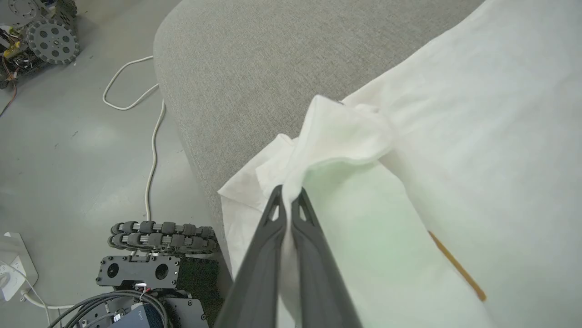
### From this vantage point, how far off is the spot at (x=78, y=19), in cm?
121.9 cm.

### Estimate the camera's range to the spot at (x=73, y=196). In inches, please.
27.4 in.

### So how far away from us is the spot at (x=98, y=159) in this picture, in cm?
73.1 cm.

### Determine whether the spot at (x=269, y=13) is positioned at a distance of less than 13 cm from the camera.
No.

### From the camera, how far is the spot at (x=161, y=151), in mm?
671 mm.

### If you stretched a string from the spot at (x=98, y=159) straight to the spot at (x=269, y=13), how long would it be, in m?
0.799 m.

